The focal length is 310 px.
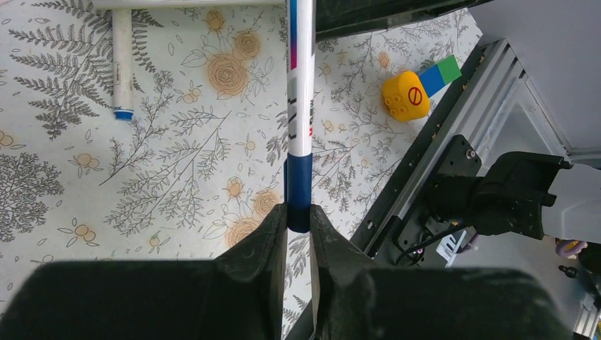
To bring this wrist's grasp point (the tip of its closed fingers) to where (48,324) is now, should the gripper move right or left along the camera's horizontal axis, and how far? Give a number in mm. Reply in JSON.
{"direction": "left", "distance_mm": 23}

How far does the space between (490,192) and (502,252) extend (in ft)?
0.827

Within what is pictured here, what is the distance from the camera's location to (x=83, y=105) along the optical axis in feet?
0.859

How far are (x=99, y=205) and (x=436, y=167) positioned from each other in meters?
0.412

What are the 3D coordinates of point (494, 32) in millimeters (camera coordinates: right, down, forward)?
(336, -245, 526)

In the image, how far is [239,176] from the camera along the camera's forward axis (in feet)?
1.052

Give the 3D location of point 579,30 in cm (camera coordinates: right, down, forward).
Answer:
(42.0, -21.6, 45.8)

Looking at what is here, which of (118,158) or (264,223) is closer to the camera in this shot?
(264,223)

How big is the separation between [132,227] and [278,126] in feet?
0.576

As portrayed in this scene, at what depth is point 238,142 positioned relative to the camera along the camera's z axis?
320 millimetres

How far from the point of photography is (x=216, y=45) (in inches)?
12.31

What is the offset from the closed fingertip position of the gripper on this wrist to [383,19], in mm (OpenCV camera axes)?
(48, -104, 19)

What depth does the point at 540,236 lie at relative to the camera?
0.309 m

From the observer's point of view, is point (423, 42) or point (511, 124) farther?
point (511, 124)

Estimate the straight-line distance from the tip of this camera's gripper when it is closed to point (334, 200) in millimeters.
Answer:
225

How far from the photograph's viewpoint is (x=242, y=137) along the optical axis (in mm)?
323

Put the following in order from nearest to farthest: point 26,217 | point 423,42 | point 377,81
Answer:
point 26,217 → point 377,81 → point 423,42

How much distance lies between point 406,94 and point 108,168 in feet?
1.110

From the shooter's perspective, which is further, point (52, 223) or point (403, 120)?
point (403, 120)

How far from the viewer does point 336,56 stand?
375 millimetres

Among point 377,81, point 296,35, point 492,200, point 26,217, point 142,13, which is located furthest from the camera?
point 377,81

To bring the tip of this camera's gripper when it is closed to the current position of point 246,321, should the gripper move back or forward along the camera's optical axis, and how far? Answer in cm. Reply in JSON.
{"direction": "back", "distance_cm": 9.4}

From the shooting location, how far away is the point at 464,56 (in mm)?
479

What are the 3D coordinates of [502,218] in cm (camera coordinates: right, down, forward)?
(21.2, 4.8, 31.9)

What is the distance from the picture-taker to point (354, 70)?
386mm

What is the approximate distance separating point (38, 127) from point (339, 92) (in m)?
0.300

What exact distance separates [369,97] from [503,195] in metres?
0.191
